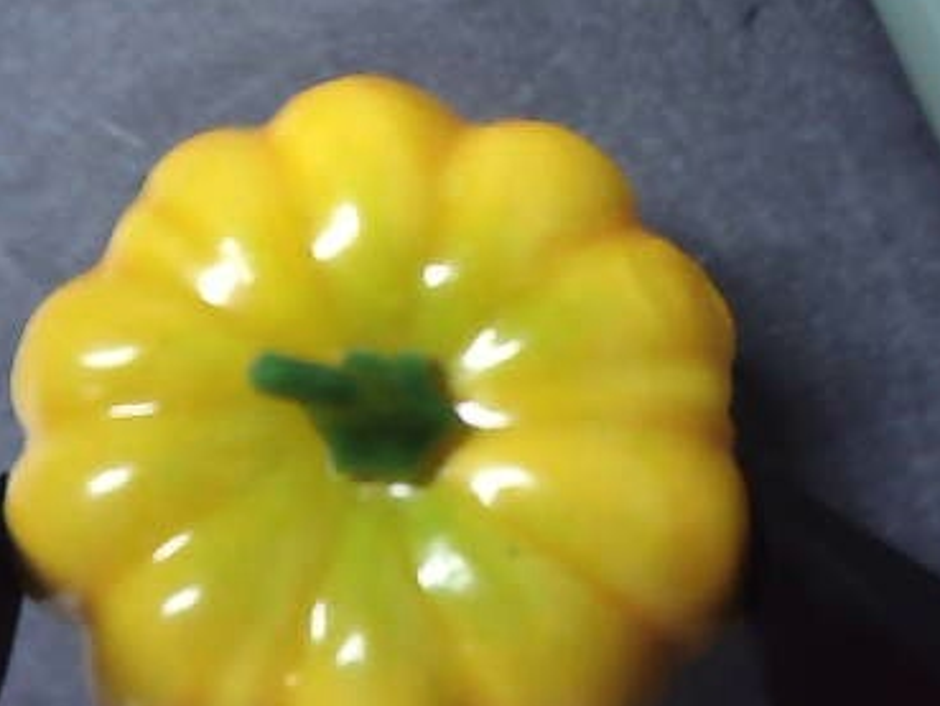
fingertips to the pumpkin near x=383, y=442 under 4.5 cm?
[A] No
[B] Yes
B
